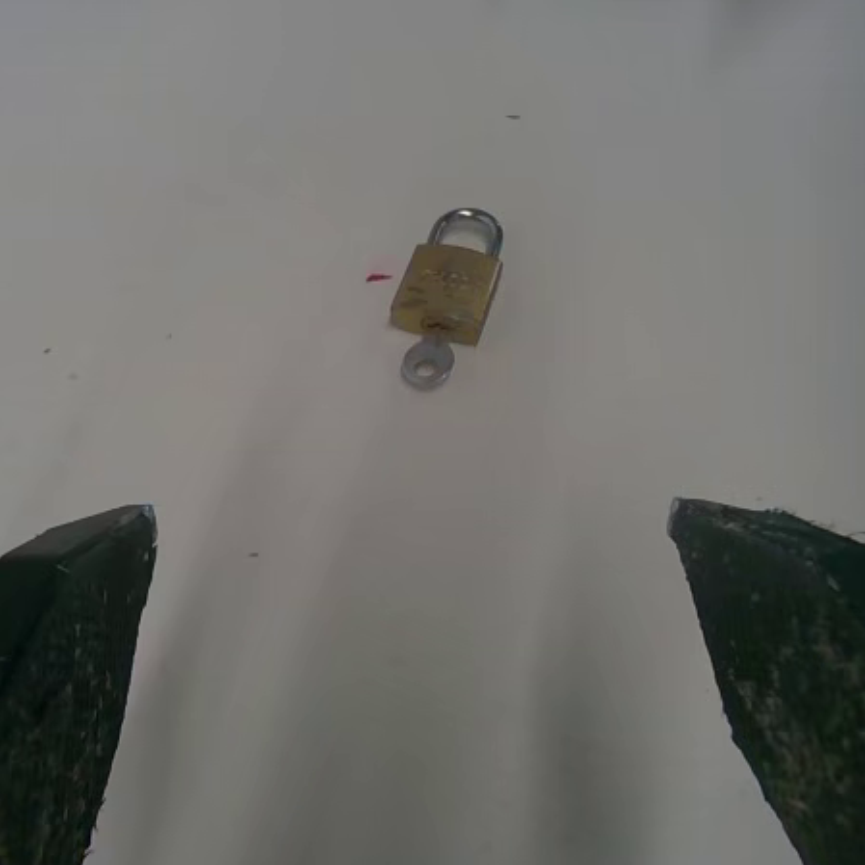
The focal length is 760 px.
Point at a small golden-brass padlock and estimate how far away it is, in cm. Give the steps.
Pixel: (442, 301)
Endpoints: (413, 260), (495, 287)
Apparent span = sqrt((495 - 413)**2 + (287 - 260)**2) = 86 px
Physical span ~ 2.2 cm
Depth = focal length * physical span / apparent span = 760 * 2.2 / 86 = 19.4 cm
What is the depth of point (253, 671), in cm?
15.6
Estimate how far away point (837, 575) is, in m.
0.071
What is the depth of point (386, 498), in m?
0.171
